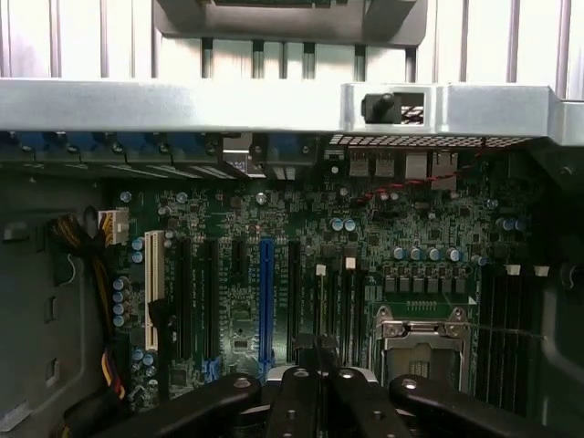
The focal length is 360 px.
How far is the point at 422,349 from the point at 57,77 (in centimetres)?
35.3

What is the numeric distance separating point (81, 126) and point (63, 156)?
53 mm

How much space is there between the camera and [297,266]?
0.865ft

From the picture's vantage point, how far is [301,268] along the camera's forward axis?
0.882ft

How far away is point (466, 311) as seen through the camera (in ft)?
0.89

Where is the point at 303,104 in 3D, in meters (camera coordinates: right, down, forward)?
(0.004, -0.038, 0.115)

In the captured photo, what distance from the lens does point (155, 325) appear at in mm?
250

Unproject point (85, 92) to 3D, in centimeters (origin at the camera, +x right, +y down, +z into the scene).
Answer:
(-6.6, -4.2, 11.4)

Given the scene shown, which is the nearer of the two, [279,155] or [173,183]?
[279,155]

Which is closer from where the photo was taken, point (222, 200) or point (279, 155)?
point (279, 155)

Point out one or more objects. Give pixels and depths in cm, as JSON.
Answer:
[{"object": "CPU socket", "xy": [421, 343], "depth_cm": 26.8}, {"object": "motherboard", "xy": [300, 273], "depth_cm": 26.8}]

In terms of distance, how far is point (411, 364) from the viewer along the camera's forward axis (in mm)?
270

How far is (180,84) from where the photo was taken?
0.11m

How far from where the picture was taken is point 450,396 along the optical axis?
0.290 feet

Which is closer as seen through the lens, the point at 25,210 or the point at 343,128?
the point at 343,128

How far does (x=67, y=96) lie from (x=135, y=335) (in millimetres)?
205

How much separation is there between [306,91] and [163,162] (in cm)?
7.9

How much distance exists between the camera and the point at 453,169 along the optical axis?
237 millimetres
